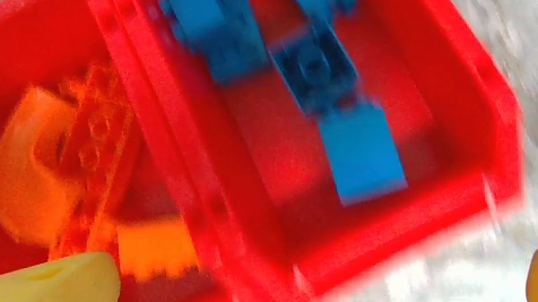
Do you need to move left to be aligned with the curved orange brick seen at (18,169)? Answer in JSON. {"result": true}
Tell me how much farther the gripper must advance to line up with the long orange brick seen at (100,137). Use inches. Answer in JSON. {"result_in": 5.2}
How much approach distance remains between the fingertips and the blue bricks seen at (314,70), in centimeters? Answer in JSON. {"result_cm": 12.6}
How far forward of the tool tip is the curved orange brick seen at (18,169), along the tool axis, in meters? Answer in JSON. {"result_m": 0.115}
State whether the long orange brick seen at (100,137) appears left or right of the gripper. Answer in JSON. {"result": "left"}
